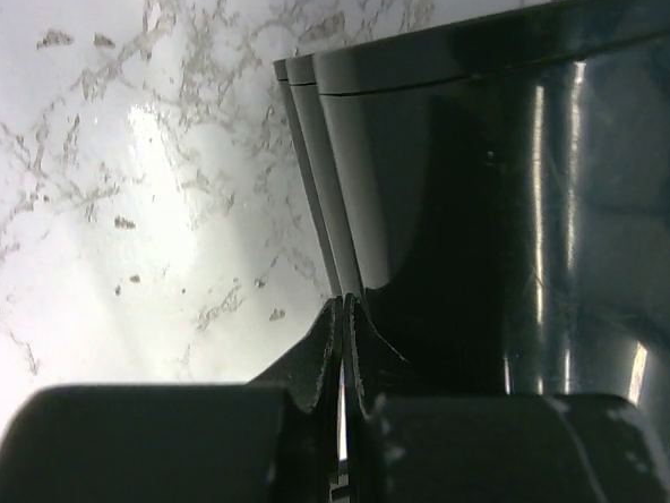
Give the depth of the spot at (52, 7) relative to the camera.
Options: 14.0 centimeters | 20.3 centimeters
20.3 centimeters
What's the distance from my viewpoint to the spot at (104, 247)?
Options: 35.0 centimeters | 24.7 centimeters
24.7 centimeters
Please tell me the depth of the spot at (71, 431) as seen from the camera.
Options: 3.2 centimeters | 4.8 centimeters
3.2 centimeters
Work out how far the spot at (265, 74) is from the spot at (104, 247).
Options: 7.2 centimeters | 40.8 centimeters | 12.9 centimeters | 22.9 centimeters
12.9 centimeters
